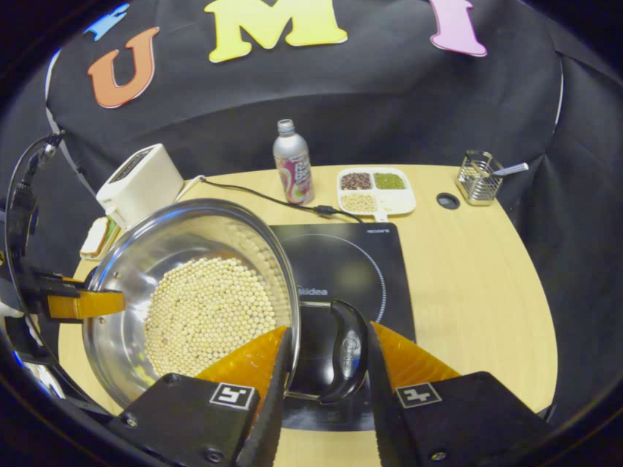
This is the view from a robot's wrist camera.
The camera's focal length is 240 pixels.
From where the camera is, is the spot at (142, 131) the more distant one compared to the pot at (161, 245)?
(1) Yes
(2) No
1
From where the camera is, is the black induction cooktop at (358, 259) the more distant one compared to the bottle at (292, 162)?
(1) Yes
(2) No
2
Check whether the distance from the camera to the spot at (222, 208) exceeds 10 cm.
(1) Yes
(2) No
1
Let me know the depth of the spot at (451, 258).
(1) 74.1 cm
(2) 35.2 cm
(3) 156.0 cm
2
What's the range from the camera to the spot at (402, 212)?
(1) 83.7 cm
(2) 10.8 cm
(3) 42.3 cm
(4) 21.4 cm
3
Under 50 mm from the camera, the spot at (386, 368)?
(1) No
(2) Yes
1
